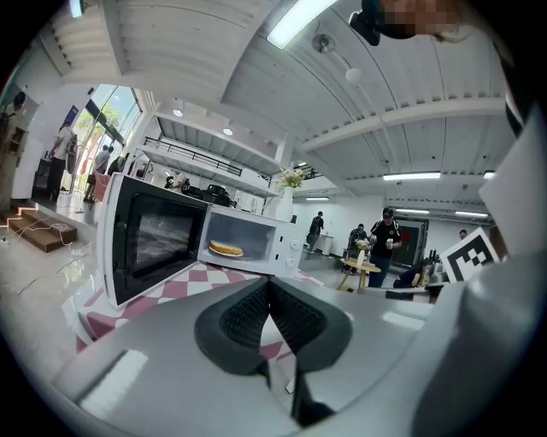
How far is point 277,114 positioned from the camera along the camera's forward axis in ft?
6.529

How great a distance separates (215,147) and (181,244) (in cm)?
170.3

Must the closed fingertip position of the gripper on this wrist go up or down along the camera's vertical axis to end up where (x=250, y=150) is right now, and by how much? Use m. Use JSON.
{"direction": "up", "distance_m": 0.899}

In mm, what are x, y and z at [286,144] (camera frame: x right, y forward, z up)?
(278, 2385, 1430)

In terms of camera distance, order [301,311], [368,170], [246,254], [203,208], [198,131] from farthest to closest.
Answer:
[368,170] > [198,131] > [246,254] > [203,208] > [301,311]

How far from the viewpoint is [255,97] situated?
1663mm

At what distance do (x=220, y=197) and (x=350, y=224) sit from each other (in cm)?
419.8

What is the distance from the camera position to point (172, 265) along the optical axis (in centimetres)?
31.1

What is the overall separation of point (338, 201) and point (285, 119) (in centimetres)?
362.3

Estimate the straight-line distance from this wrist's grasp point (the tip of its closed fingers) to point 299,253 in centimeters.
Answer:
43.4

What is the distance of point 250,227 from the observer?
0.556 m

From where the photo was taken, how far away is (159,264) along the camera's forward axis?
256mm

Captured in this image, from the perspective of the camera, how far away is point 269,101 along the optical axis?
67.91 inches

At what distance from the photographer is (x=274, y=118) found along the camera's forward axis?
82.13 inches

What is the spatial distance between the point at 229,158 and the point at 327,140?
1.801 m

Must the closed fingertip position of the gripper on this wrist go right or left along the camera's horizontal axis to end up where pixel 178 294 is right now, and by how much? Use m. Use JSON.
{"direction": "left", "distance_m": 0.248}

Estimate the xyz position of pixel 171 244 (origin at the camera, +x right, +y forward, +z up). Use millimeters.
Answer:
(-287, 306, -82)

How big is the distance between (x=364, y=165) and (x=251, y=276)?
3509 millimetres

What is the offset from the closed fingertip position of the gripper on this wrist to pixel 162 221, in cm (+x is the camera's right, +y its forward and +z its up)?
(-27.3, 14.6, 4.0)

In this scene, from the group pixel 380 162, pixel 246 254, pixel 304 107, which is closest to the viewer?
pixel 246 254

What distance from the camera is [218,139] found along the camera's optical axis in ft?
4.545

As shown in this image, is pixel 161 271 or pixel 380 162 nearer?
pixel 161 271

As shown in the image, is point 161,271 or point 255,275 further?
point 255,275

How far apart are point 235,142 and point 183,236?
1443 mm

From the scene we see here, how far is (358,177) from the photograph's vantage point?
3.337 metres

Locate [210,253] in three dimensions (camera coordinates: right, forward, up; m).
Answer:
(-0.258, 0.494, -0.155)

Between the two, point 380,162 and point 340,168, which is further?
point 340,168
